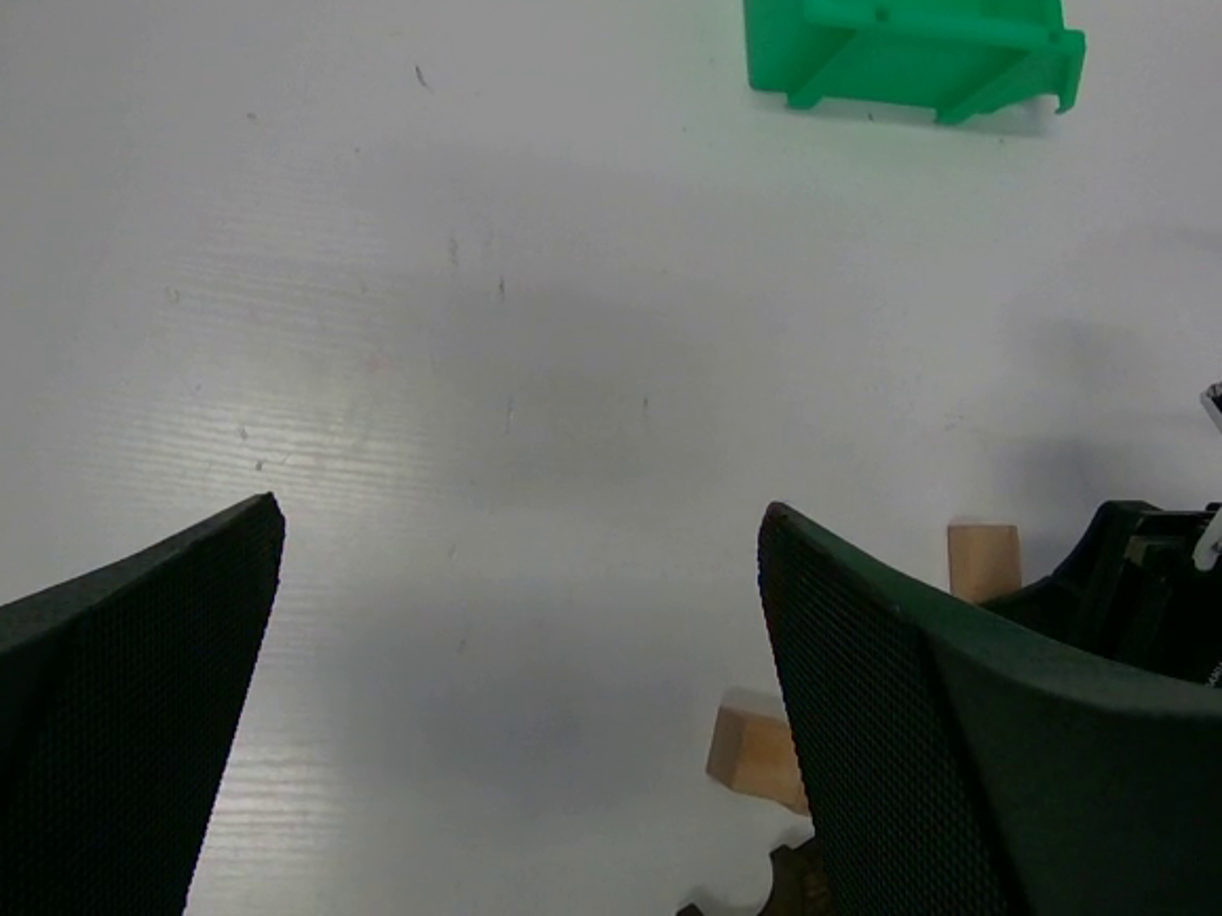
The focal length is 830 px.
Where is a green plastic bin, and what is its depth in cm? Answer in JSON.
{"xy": [919, 39], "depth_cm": 37.4}
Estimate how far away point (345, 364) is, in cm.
36.5
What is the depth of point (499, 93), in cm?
39.8
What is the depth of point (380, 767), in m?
0.343
